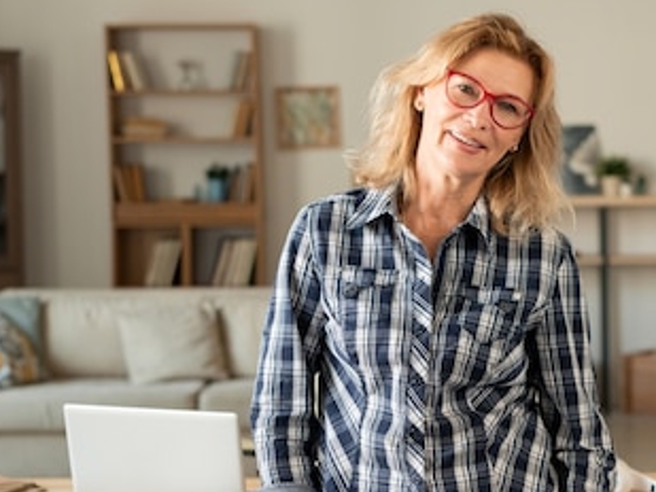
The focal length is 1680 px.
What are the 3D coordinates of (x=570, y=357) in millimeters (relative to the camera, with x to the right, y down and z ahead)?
(341, 157, 2352)

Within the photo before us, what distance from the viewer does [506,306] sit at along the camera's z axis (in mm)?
2307

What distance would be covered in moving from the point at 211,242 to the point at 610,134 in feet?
7.84

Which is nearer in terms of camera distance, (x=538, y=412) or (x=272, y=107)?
(x=538, y=412)

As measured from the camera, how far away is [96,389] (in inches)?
283

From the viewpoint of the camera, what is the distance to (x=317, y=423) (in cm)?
236

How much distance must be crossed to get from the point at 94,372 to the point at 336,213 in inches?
211

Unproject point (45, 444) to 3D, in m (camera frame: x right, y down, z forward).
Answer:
(-1.17, 0.82, 7.05)

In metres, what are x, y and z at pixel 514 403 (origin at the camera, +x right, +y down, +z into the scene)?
(0.26, 0.22, 2.34)

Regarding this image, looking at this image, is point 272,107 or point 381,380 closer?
point 381,380

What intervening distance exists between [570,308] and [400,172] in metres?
0.31

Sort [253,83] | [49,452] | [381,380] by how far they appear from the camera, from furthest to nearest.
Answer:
1. [253,83]
2. [49,452]
3. [381,380]

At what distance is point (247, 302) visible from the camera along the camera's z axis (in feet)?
24.8

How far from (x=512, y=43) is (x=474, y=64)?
0.21 ft

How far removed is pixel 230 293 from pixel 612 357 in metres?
2.96

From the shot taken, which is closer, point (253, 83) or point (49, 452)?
point (49, 452)

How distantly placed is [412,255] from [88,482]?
0.88m

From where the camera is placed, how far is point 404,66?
92.6 inches

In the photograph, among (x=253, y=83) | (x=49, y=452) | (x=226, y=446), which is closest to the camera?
(x=226, y=446)

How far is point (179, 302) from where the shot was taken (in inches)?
304

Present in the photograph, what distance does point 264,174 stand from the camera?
9785 millimetres

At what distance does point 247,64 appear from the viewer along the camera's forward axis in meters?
9.62

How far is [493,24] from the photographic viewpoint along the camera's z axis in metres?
2.30
